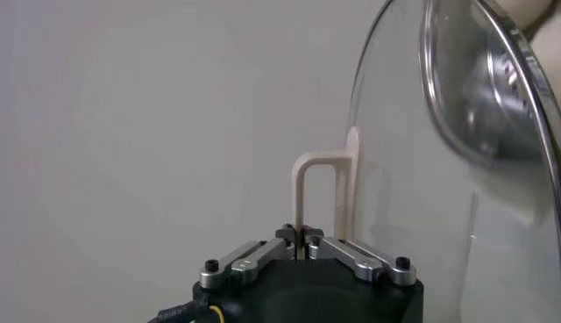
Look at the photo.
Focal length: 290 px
1. Estimate how far from the lens the handle near (323,186) is. [cm] Just the number.
57.0
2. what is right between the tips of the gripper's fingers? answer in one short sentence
the end of a white hook-shaped piece is between the fingertips.
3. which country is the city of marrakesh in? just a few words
morocco
4. Compared with point (95,265), is point (167,32) farther from the camera? (Y/N)
N
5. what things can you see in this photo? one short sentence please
there's a gripper, a hook-shaped piece, and clear rounded pieces with shiny rims, in front of a plain pale surface.
6. For this image, determine the depth of point (201,173). [cm] Just the number.
57.7
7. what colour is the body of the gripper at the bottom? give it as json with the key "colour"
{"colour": "black"}
